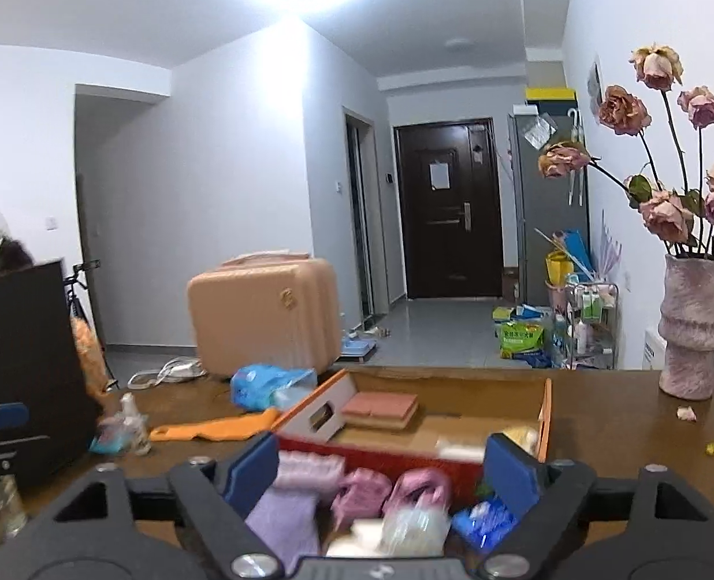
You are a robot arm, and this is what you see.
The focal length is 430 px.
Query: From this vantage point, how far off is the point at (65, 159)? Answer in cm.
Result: 246.6 cm
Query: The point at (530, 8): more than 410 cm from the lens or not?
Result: no
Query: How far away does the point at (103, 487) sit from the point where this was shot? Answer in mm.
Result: 74 mm
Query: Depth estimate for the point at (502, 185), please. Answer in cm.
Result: 458.1 cm
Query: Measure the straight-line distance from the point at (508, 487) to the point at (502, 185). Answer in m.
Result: 4.916 m
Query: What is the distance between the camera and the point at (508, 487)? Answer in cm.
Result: 10.1 cm
